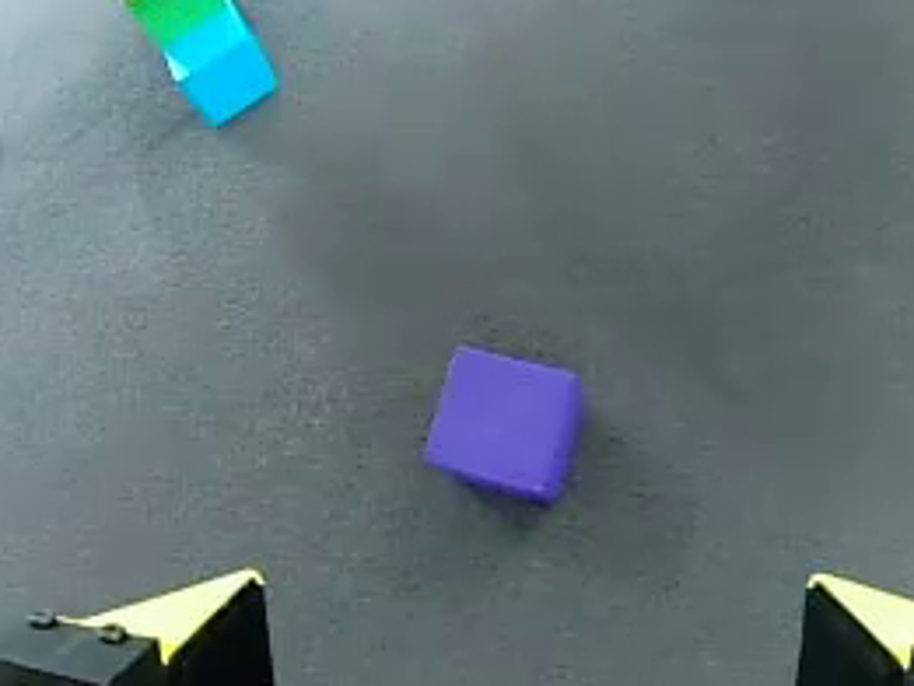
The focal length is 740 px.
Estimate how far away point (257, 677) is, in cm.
9.7
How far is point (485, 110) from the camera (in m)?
0.241
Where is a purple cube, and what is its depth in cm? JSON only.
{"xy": [509, 414], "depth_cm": 17.3}
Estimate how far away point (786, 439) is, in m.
0.192
